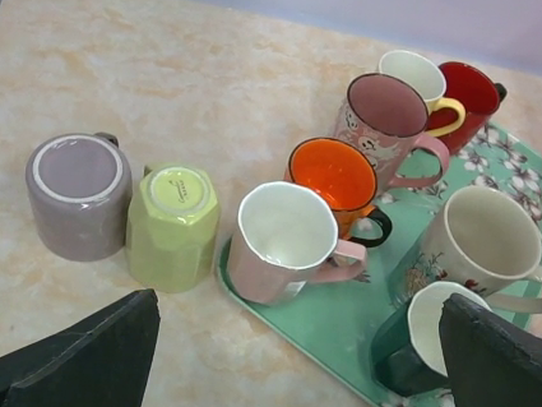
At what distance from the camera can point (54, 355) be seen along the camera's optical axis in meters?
0.094

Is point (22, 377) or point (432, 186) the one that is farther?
point (432, 186)

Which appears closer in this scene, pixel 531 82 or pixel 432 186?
pixel 432 186

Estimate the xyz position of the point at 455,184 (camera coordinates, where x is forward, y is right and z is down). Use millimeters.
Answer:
(629, 236, -24)

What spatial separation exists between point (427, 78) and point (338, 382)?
0.356 m

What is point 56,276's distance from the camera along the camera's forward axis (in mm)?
458

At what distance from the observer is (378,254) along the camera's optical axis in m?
0.544

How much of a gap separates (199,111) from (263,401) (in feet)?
1.122

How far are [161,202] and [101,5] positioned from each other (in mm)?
396

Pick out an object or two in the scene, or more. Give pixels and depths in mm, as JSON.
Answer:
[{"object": "mauve mug", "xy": [78, 197], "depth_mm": 411}, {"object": "green mug", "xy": [174, 226], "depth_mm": 393}]

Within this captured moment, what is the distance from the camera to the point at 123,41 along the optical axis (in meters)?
0.642

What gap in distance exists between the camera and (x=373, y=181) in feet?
1.599

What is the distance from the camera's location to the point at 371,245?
499mm

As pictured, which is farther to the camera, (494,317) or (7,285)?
(7,285)

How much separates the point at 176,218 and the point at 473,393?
0.306 meters

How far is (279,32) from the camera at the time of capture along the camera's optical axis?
2.368ft

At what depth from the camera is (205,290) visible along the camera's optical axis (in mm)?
482

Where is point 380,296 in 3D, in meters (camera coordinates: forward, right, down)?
(0.516, 0.116, 0.098)
